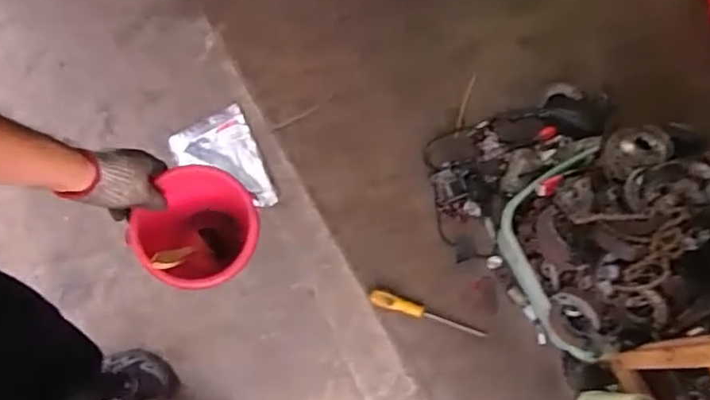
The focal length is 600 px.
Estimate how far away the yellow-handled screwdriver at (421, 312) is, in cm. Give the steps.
Edge pixels: (368, 293), (484, 337)
Physical span parallel to the image plane ≈ 25.8 cm
Apparent span = √((484 - 368)² + (337 - 293)²) = 124 px
Distance = focal length · physical span / apparent span = 600 · 25.8 / 124 = 124.8 cm
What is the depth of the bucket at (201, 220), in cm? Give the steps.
Edge pixels: (126, 226), (259, 226)
Physical span parallel to the image plane ≈ 17.8 cm
Apparent span = 259 - 126 = 133 px
Distance = focal length · physical span / apparent span = 600 · 17.8 / 133 = 80.3 cm
